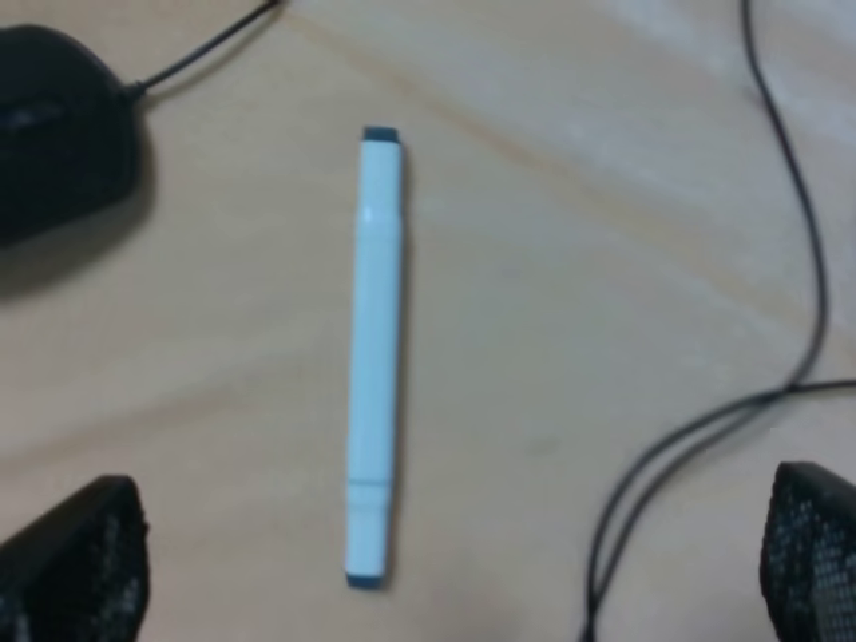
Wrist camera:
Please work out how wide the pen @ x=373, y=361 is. 15 mm.
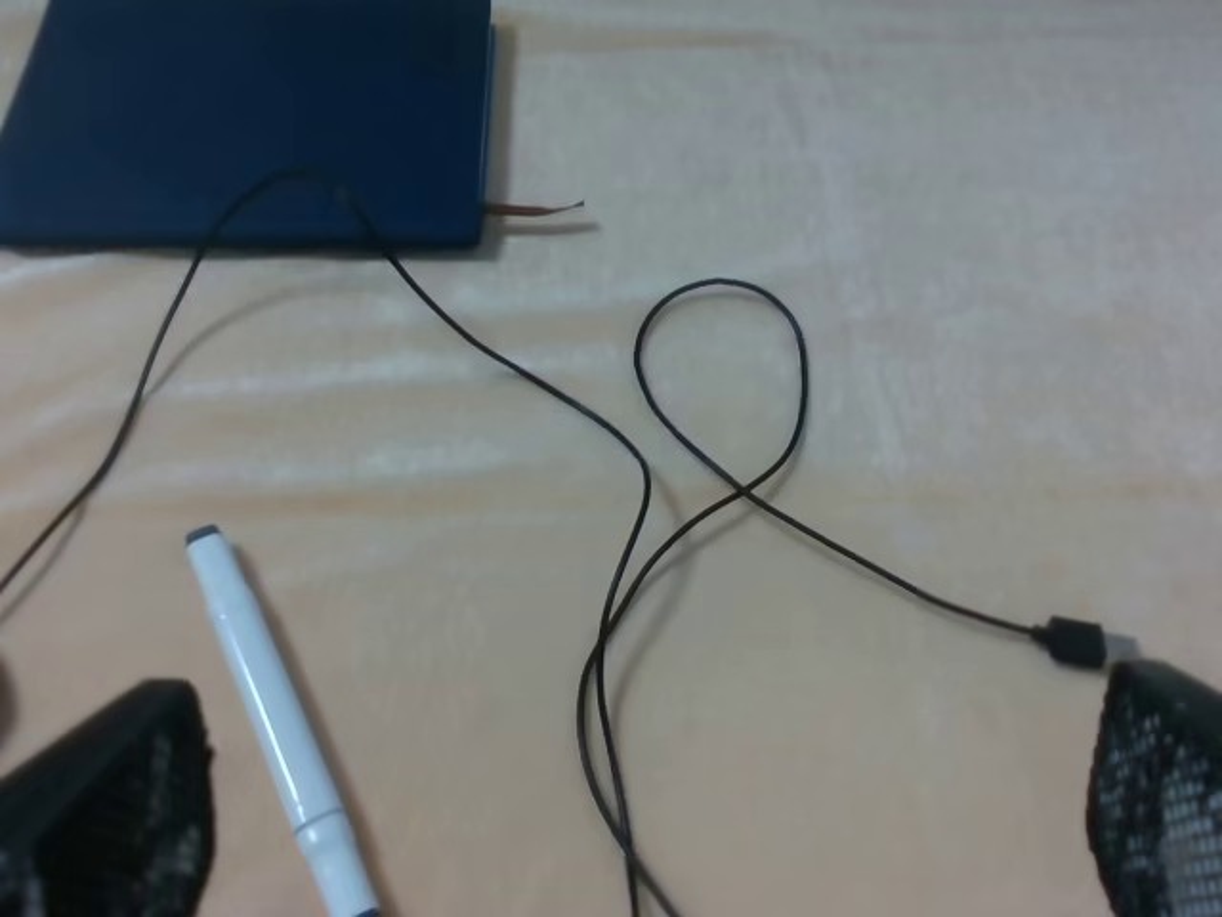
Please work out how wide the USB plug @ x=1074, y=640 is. 16 mm.
